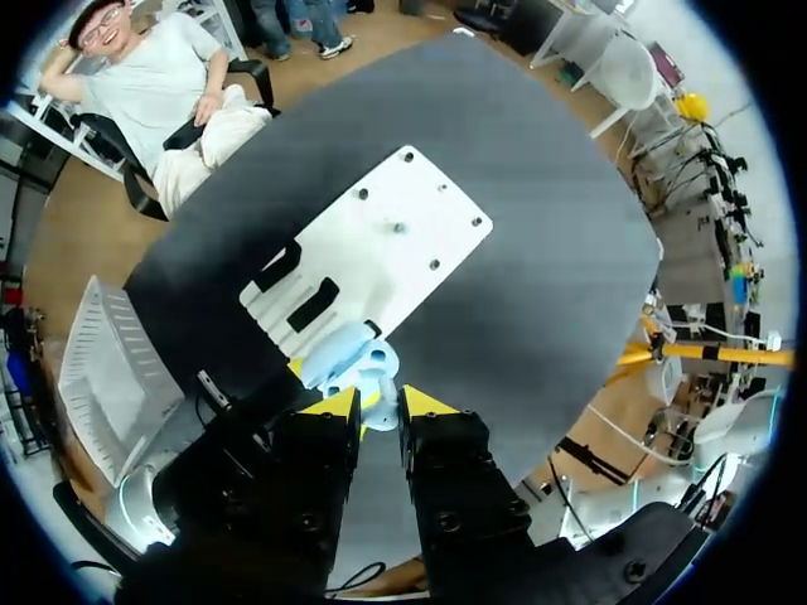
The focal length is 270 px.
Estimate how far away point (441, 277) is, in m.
0.31
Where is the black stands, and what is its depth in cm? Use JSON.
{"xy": [312, 304], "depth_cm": 27.6}
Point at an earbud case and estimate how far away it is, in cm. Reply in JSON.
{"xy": [343, 359], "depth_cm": 14.3}
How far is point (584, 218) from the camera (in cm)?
34.4
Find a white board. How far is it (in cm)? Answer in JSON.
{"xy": [392, 241], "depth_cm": 31.0}
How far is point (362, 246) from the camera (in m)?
0.31
